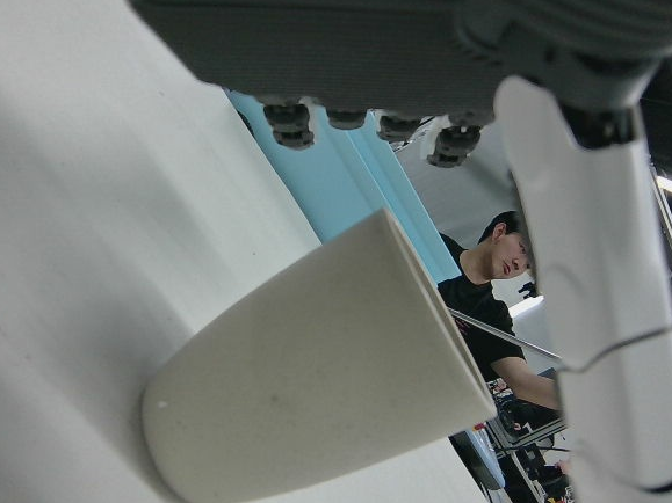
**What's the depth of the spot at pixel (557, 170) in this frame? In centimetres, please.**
7.5 centimetres

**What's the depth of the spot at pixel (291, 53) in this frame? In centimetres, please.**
8.1 centimetres

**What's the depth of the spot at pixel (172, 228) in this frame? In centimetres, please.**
28.4 centimetres

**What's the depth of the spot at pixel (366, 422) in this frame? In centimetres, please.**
15.5 centimetres

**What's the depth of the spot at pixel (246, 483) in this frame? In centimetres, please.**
17.3 centimetres

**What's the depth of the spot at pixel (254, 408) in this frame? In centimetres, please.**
16.3 centimetres

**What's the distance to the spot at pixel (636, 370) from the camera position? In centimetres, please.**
8.7 centimetres

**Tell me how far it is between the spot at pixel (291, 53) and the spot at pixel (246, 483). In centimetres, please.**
14.1 centimetres

